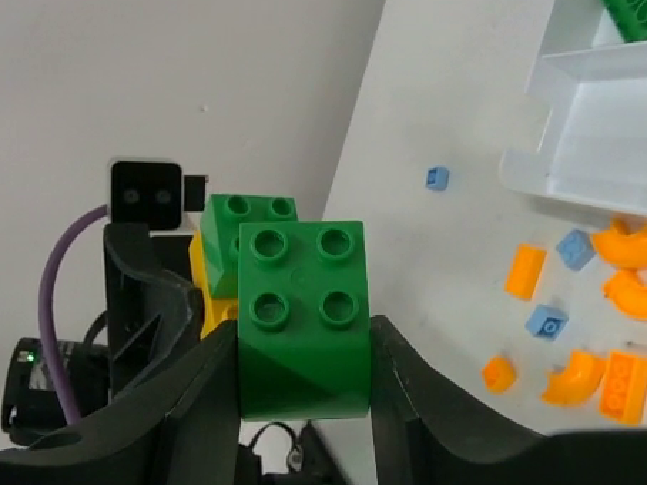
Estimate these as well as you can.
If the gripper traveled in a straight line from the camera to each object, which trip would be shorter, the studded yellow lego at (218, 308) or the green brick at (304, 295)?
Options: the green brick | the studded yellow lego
the green brick
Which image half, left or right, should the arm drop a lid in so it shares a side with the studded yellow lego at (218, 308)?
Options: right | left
left
